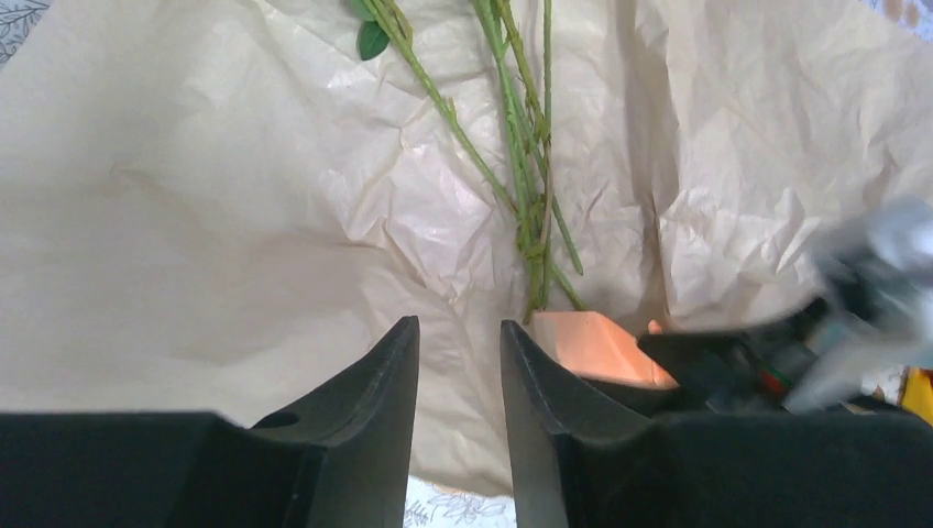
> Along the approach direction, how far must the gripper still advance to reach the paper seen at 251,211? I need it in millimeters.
The forward offset of the paper seen at 251,211 from the gripper's fingertips along the gripper's pointing direction is 116 millimeters.
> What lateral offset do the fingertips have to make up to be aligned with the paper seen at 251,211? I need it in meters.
Relative to the jaws, the side-to-side position of the paper seen at 251,211 is 0.12 meters left.
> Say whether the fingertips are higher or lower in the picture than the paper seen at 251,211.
The fingertips are lower in the picture.
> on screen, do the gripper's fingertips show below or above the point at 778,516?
The gripper's fingertips appear above the point at 778,516 in the photo.
